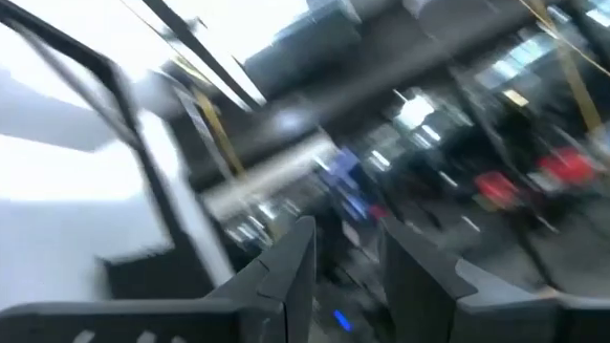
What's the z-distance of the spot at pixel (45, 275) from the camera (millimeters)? About 2763 millimeters.
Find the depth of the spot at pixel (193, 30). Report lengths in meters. About 1.679 meters.
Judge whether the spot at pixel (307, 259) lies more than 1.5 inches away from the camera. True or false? True.
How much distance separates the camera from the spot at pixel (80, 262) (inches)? About 119.7 inches.
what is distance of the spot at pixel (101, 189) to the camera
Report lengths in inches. About 139.1 inches.
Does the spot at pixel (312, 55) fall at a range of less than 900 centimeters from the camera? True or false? True.
